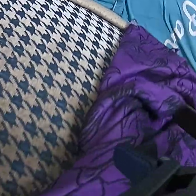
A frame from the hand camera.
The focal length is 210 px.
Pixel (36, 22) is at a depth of eleven inches.
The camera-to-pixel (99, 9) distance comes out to fifteen inches.
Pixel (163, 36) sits eighteen inches from the camera.
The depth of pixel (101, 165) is eight inches.
